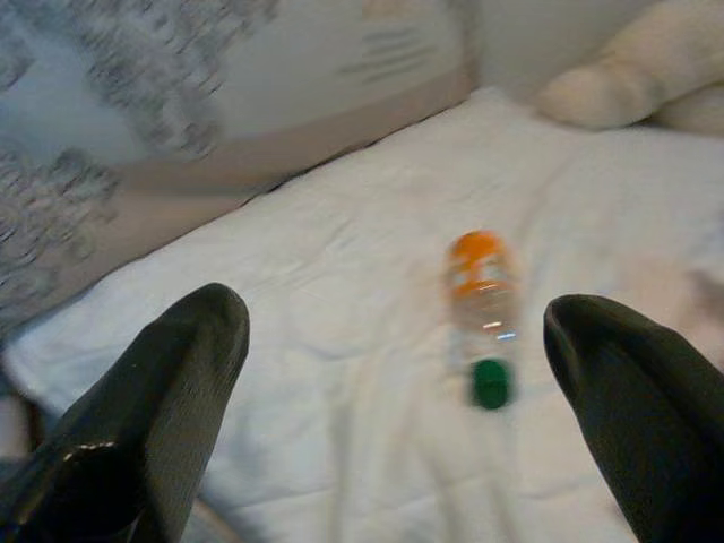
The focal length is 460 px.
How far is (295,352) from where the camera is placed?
1.227ft

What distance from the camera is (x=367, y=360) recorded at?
0.366 m

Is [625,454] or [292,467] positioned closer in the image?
[625,454]

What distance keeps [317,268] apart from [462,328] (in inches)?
6.26

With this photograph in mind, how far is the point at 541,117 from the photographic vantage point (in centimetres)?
102.3

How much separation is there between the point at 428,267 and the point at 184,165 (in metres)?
0.290

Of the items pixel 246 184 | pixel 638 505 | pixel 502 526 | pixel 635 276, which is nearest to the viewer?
pixel 638 505

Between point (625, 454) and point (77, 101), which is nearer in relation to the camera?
point (625, 454)

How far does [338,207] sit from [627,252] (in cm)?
35.0

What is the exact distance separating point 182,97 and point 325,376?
1.100 feet

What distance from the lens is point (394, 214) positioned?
577 mm

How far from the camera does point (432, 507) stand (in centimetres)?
28.2

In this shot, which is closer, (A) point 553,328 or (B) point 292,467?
(A) point 553,328

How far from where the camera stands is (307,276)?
45.4 cm

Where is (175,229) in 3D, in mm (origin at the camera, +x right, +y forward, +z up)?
(-203, 502, 43)

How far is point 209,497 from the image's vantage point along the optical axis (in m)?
0.317

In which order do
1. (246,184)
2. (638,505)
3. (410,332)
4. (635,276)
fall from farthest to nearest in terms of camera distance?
(246,184) > (635,276) > (410,332) > (638,505)

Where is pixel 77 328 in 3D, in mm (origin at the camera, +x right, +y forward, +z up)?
(-241, 388, -51)

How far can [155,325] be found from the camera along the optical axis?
77 millimetres

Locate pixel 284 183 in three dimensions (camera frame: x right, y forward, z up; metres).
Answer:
(-0.110, 0.656, 0.121)

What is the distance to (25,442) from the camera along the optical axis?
0.376 metres

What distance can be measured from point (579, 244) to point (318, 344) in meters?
0.346

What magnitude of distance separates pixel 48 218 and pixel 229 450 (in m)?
0.252
